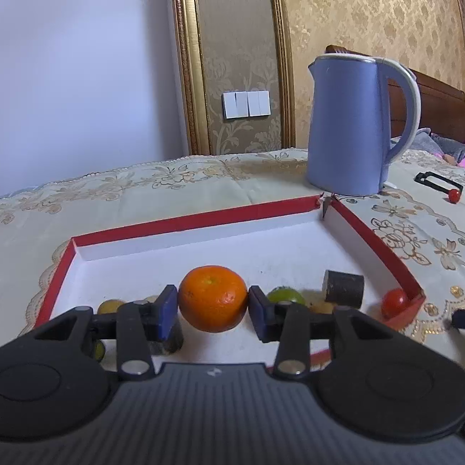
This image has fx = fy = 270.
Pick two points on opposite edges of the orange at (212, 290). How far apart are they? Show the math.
True size: about 3.6 cm
Edges: (212, 265), (212, 332)
Size in pixels = 332 - 265 = 67 px
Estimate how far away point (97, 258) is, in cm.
29.0
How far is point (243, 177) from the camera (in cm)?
48.4
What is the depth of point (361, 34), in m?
0.87
